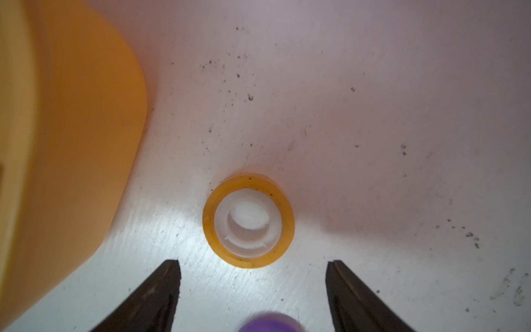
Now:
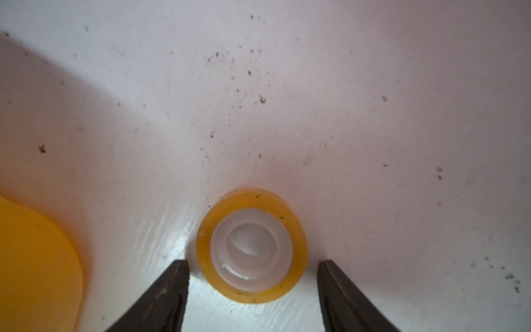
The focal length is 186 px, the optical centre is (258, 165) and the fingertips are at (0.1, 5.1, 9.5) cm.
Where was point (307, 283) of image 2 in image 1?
[297, 249]
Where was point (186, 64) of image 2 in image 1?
[185, 71]
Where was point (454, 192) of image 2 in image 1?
[418, 165]
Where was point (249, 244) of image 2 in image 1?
[246, 218]
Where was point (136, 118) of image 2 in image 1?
[147, 120]
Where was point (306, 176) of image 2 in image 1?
[291, 160]
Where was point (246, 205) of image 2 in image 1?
[241, 186]
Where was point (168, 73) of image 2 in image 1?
[171, 80]
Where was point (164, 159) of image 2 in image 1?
[172, 153]
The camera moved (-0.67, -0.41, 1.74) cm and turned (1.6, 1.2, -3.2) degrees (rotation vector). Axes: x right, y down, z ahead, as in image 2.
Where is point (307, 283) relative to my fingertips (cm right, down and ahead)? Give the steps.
Match in image 1: (297, 249)
Lens distortion: small
With the camera's turn undone = (297, 249) rotated by (-1.6, -1.2, 3.2) degrees = (289, 257)
Parallax in y = 257 - 283 = -26 px
Pixels from centre = 257 - 165 = 92 px
Depth = (focal length * move down - pixels from centre * move ahead) / parallax = (186 * (-0.41) - 92 * 1.74) / (-26) = (-76.26 - 160.08) / (-26) = -236.34 / (-26) = 9.1 cm
Right of the camera ≈ 2.4 cm
Down from the camera ≈ 5.3 cm
From the fingertips = (right, down, depth) - fingertips = (2.4, 5.3, 9.1) - (0.1, 5.1, 9.5) = (2.3, 0.2, -0.4) cm
Would closing now pinch that exact spot? maybe
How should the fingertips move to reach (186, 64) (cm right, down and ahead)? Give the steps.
Match in image 1: (185, 71)
Lens distortion: small
With the camera's turn undone = (185, 71) rotated by (-1.6, -1.2, 3.2) degrees = (187, 73)
Parallax in y = 73 - 64 = 9 px, too small to triangulate
Depth ≈ 8.4 cm
Right of the camera ≈ -3.3 cm
Down from the camera ≈ -4.3 cm
From the fingertips = (right, down, depth) - fingertips = (-3.3, -4.3, 8.4) - (0.1, 5.1, 9.5) = (-3.4, -9.4, -1.1) cm
Would closing now pinch that exact spot? no
